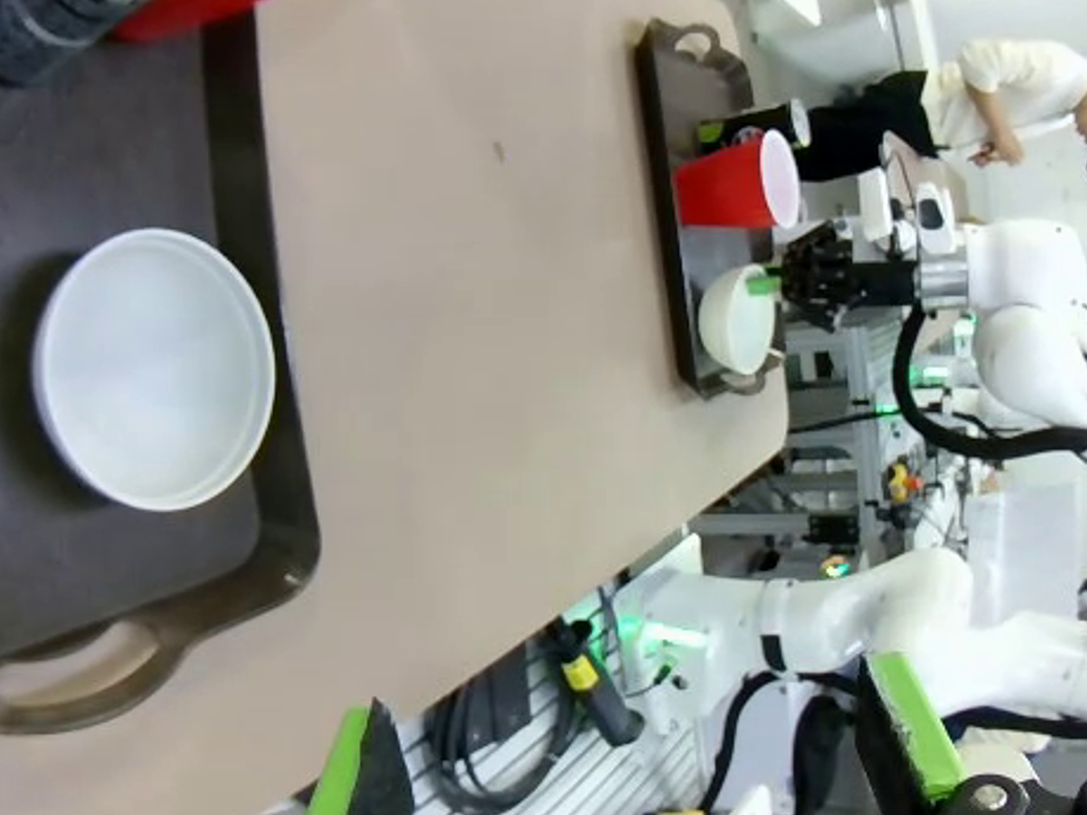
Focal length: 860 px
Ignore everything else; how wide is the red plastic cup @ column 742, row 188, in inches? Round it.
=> 3 inches.
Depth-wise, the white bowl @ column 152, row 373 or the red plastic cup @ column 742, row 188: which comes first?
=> The white bowl.
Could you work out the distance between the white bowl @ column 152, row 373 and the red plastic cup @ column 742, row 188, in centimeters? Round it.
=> 59 centimeters.
